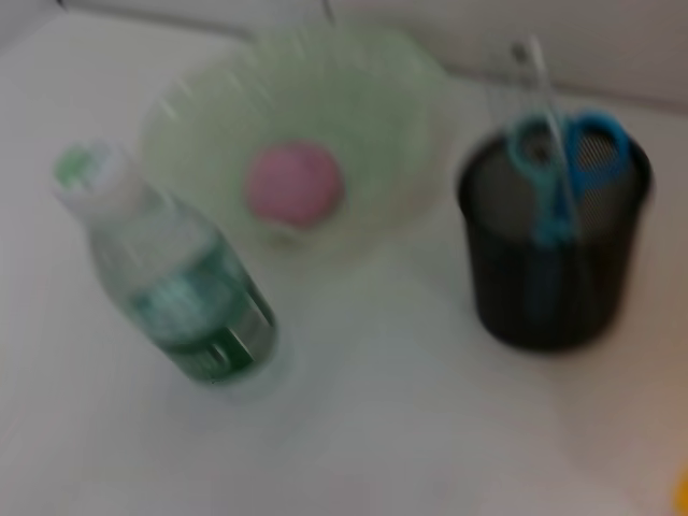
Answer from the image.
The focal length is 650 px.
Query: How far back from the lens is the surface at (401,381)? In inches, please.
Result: Roughly 13.8 in from the viewpoint.
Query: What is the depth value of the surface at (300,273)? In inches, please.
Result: Roughly 16.2 in from the viewpoint.
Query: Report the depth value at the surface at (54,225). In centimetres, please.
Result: About 49.2 cm from the camera.
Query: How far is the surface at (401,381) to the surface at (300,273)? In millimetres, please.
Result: About 102 mm, straight-line.
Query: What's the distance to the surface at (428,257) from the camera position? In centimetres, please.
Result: The surface at (428,257) sits about 39.5 cm away.
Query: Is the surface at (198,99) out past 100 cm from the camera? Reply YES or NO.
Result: NO
